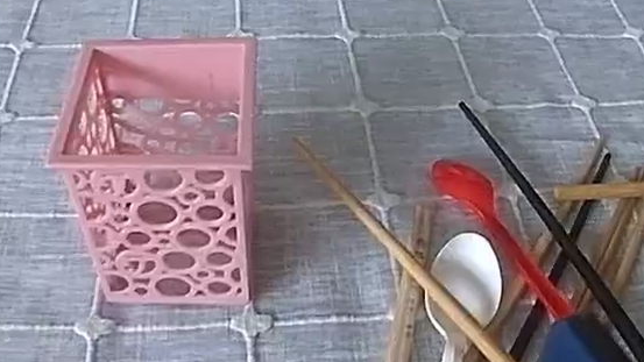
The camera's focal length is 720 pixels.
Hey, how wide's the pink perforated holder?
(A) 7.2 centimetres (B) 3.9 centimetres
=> (A)
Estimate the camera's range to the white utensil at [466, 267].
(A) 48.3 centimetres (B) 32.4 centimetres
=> (B)
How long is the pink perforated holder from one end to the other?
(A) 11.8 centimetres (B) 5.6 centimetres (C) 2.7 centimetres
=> (A)
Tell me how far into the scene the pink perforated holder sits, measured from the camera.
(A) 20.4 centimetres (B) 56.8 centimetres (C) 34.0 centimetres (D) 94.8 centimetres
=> (C)
